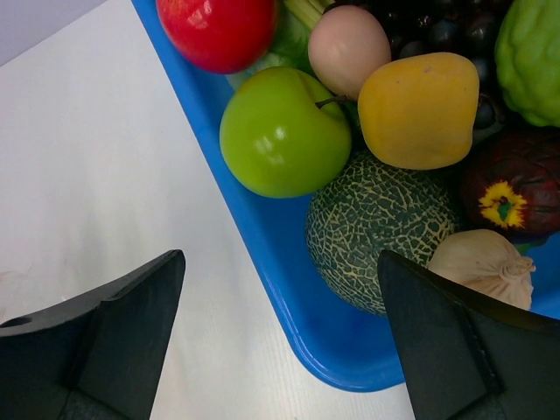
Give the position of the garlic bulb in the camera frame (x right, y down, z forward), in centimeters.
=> (9.3, 2.3, 15.6)
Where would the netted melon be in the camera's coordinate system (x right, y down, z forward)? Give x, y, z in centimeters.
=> (5.5, 0.8, 19.4)
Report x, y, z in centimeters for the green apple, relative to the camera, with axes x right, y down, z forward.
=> (-0.2, -4.5, 18.8)
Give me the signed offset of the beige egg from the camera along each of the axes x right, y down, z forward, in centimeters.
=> (3.7, -9.4, 19.5)
